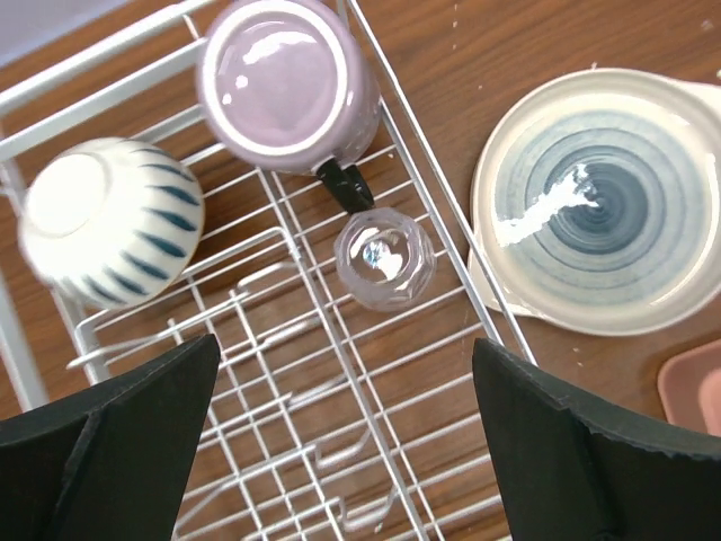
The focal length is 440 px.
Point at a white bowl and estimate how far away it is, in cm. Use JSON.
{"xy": [110, 228], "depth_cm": 24.2}
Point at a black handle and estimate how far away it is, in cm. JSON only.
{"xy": [346, 185], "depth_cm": 23.6}
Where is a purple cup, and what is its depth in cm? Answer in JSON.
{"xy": [288, 92], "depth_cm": 21.0}
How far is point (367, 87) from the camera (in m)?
0.221
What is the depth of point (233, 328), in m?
0.343
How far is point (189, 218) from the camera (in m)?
0.271
